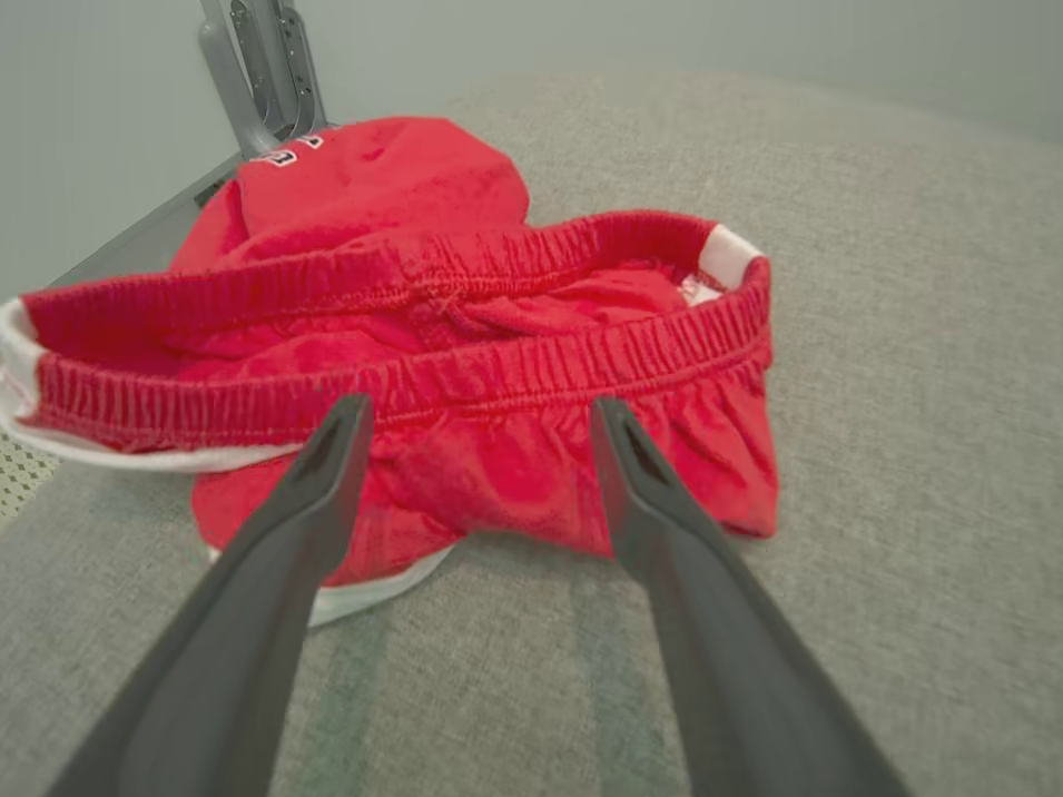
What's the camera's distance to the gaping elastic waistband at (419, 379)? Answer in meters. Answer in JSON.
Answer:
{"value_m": 0.130}
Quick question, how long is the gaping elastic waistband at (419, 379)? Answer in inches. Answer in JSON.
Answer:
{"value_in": 7.3}
